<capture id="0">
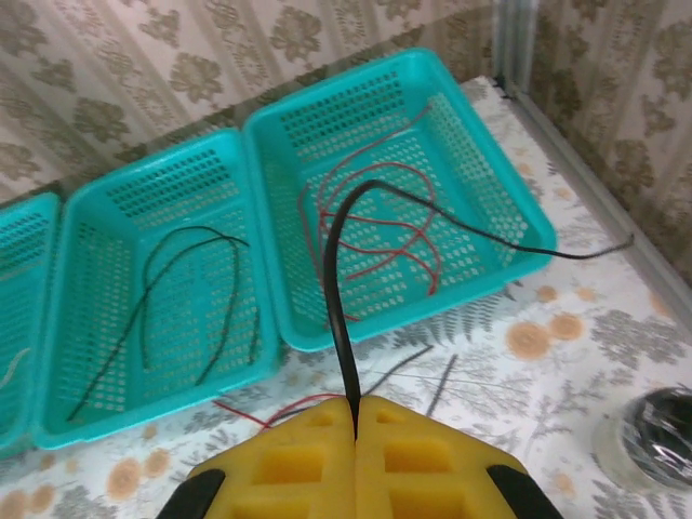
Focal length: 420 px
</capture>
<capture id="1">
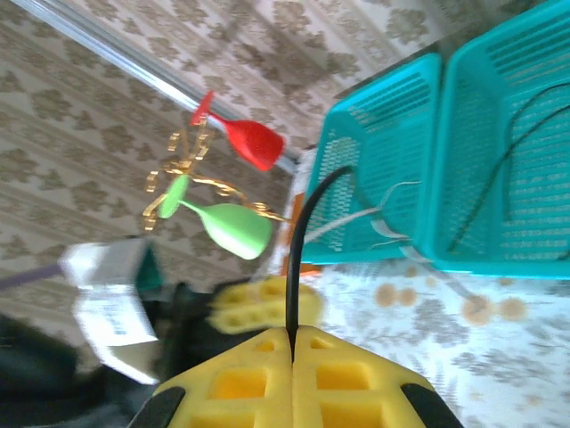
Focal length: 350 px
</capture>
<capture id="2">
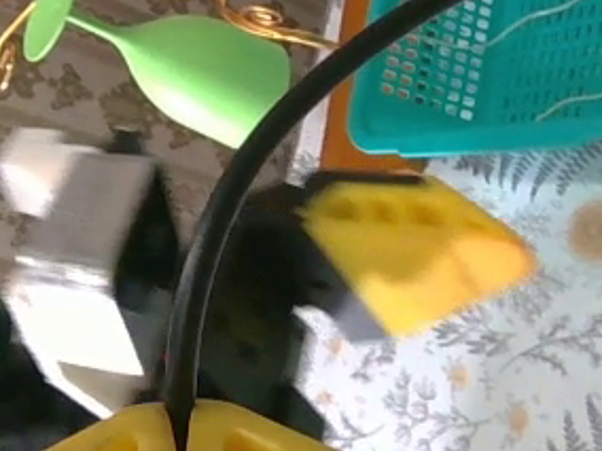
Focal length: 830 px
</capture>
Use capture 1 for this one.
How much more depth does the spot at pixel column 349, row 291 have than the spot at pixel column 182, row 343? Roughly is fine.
438 mm behind.

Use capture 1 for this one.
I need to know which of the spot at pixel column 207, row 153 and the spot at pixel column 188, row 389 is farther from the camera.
That would be the spot at pixel column 207, row 153.

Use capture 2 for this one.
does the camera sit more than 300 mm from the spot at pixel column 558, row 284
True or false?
True.

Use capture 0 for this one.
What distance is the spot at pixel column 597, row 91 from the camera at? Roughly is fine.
Roughly 486 mm.

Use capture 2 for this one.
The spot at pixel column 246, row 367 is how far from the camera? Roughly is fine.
It's 245 mm away.

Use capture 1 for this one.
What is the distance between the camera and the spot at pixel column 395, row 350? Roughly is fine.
515 mm from the camera.

